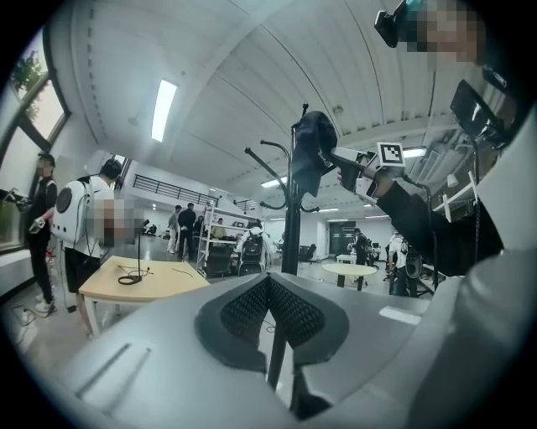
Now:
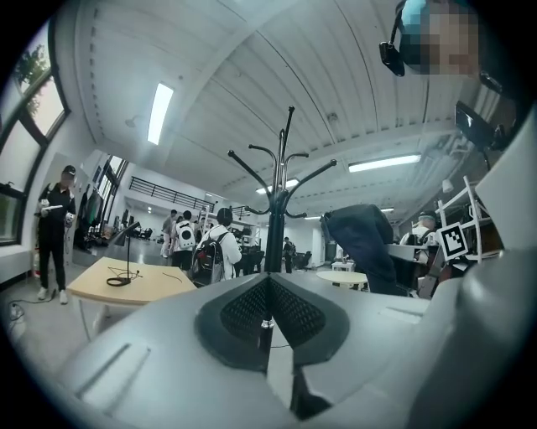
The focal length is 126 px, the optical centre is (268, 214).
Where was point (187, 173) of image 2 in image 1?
[191, 168]
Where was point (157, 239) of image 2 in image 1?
[162, 235]
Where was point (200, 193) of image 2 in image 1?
[203, 189]
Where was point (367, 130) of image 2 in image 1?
[372, 123]
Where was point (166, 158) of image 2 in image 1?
[170, 155]
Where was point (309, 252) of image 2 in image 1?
[313, 245]
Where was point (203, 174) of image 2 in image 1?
[207, 169]
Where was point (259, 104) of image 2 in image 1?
[264, 98]
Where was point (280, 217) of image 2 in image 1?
[296, 212]
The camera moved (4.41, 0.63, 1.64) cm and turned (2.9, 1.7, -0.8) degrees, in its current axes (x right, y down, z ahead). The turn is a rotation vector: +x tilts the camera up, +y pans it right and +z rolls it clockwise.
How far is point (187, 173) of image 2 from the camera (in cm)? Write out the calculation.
Match in image 1: (191, 168)
Lens distortion: too large to triangulate
Depth by eye ≈ 296.4 cm
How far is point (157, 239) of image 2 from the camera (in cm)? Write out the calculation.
Match in image 1: (162, 235)
Lens distortion: too large to triangulate
Depth by eye ≈ 426.6 cm
